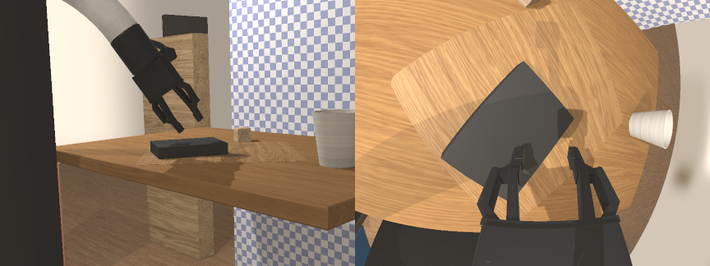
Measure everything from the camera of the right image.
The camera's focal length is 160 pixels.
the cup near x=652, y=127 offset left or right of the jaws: 22.9 cm right
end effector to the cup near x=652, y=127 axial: 11.2 cm
